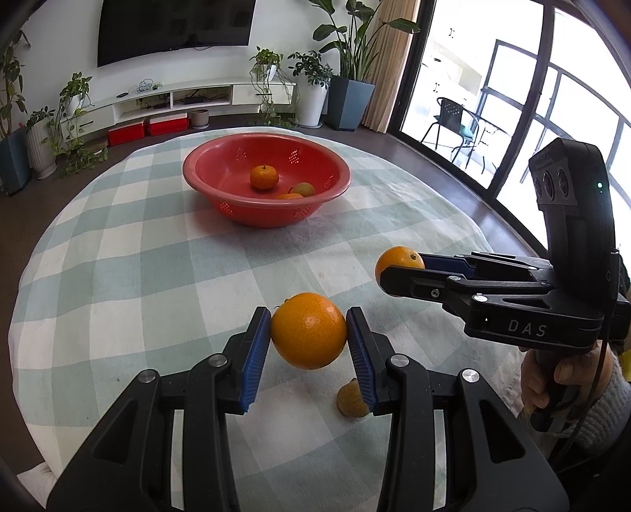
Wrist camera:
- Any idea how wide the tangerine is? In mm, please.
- It's about 38 millimeters across.
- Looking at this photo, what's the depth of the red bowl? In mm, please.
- Close to 271 millimeters.
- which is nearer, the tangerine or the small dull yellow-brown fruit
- I'd say the small dull yellow-brown fruit.
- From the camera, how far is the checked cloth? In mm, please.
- 200 millimeters or so.
